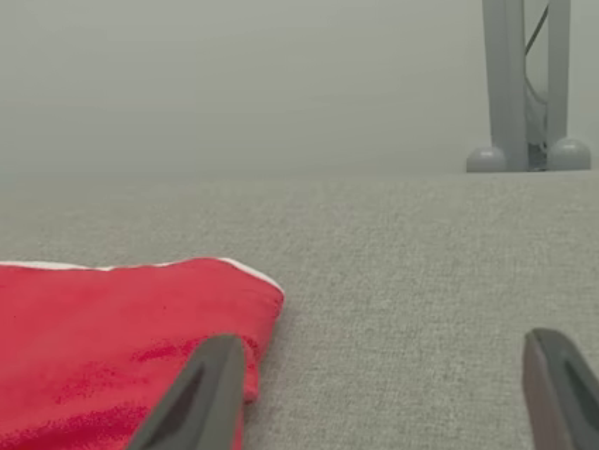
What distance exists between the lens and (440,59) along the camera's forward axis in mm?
625

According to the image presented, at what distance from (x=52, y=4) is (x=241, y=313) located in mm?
540

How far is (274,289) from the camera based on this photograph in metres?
0.273

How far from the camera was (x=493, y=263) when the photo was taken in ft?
0.955

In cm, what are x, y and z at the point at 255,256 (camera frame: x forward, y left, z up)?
(33.2, 2.0, -1.5)

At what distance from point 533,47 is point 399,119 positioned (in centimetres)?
13.6

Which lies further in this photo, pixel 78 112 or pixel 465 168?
pixel 78 112

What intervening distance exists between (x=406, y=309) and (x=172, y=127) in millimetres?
507

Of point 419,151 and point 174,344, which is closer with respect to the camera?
point 174,344

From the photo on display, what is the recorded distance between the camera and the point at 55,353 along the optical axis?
0.216 meters

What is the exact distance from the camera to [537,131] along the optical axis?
0.649 m

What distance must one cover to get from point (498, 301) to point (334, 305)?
0.217 feet

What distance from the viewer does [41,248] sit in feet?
1.260

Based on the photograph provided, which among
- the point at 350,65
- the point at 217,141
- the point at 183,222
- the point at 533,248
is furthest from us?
the point at 217,141

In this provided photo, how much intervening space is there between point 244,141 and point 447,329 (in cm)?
49.0

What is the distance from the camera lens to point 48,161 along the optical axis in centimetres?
79.5

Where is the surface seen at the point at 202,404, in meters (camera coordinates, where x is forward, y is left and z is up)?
(0.089, 0.012, -0.023)

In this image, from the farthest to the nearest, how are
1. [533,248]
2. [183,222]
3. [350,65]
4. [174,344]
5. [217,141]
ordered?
[217,141], [350,65], [183,222], [533,248], [174,344]

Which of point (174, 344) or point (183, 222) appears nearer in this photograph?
point (174, 344)

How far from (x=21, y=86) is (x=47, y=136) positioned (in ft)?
0.178

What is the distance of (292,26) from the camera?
0.642 m

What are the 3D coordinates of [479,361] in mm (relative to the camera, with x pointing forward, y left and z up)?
(237, -63, -48)

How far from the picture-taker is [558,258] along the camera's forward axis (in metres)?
0.285
